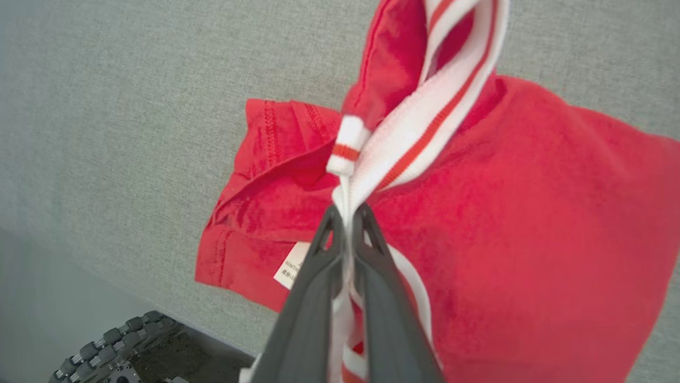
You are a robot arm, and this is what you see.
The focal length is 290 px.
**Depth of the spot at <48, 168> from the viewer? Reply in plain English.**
It's about 239 millimetres away.

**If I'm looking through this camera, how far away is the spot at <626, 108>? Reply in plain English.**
160 millimetres, roughly.

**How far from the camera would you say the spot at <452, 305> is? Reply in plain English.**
It's 166 millimetres away.

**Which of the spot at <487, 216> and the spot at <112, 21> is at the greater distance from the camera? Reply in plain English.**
It's the spot at <112, 21>.

